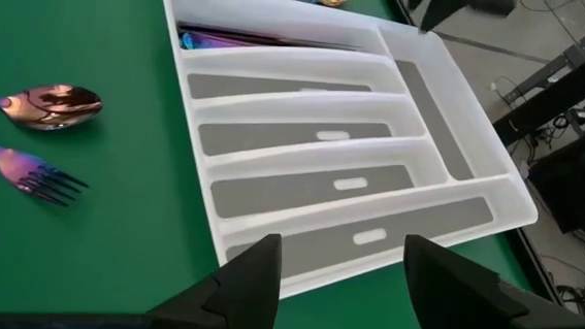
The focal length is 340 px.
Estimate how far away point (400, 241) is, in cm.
34.5
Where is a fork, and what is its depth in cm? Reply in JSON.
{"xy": [38, 179], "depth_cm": 22.8}
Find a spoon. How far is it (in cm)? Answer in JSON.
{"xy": [50, 107], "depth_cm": 23.8}
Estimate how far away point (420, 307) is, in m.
0.092
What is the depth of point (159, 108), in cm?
29.5
